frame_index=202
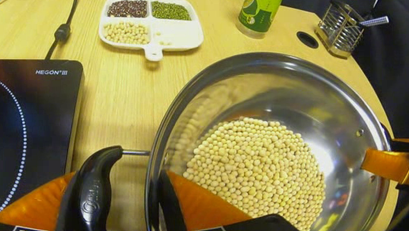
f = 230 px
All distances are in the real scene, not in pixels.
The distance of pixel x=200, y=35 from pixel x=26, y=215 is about 317 millimetres.
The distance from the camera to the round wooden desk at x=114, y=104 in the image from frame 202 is 236 millimetres.
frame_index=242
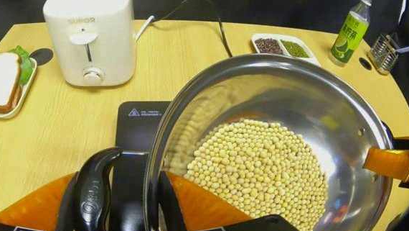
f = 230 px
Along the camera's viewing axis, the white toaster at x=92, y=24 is 230 millimetres out.
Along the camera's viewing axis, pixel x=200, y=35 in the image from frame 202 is 318 millimetres out.
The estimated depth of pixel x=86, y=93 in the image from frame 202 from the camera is 231 millimetres.
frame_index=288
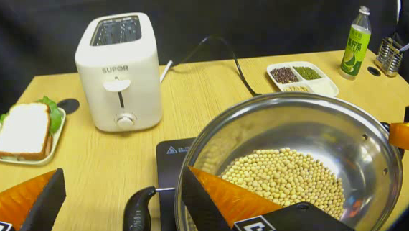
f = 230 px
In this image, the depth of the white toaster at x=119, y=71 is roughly 273 millimetres.
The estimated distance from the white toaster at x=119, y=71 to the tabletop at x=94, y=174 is 172 millimetres.
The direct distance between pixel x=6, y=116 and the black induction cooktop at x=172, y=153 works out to 292 millimetres.
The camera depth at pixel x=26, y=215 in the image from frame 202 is 72 millimetres.
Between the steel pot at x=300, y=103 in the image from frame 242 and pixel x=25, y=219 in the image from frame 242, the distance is 262 millimetres.
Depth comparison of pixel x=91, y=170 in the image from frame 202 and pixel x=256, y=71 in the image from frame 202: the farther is pixel x=256, y=71 in the image from frame 202.
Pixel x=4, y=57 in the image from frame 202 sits 216 millimetres from the camera.
